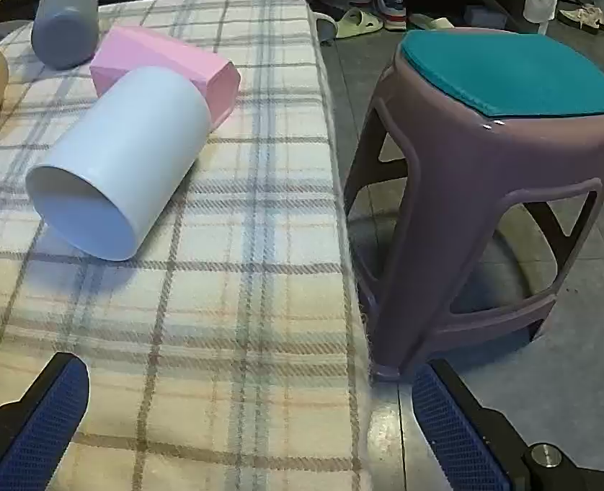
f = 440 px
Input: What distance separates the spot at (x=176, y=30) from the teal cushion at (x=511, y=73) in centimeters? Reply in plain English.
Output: roughly 38.1 cm
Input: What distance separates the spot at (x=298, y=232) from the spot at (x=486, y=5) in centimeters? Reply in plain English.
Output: roughly 184.8 cm
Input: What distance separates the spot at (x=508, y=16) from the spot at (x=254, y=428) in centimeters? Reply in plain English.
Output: roughly 191.1 cm
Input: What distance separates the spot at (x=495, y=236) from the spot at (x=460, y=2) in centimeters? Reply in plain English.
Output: roughly 122.8 cm
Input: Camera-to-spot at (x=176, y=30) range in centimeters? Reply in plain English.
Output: Somewhere near 40.8 cm.
